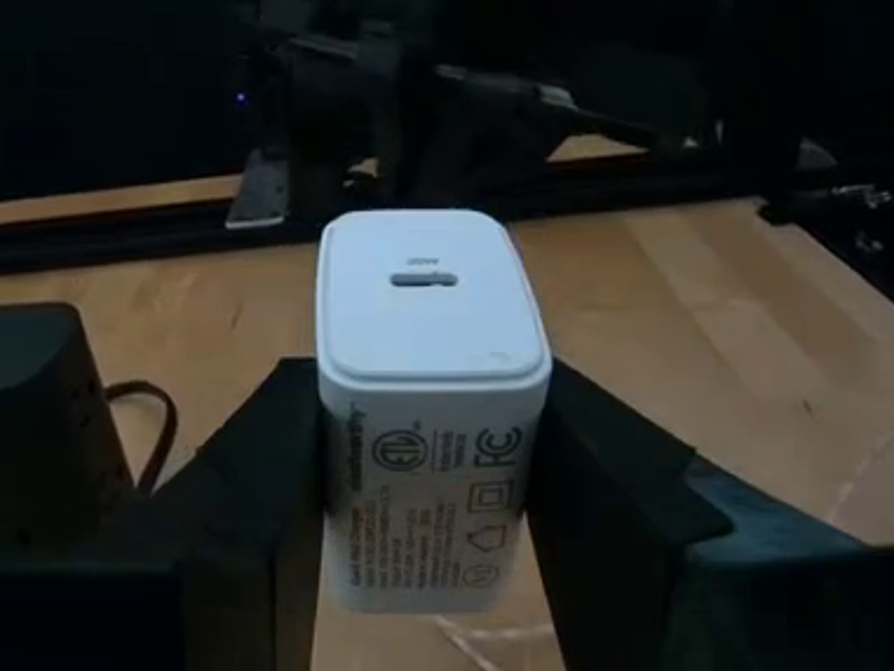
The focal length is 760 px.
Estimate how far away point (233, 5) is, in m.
1.090
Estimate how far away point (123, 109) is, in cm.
118.3
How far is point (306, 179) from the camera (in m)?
0.632
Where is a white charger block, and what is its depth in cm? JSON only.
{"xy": [432, 346], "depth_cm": 8.9}
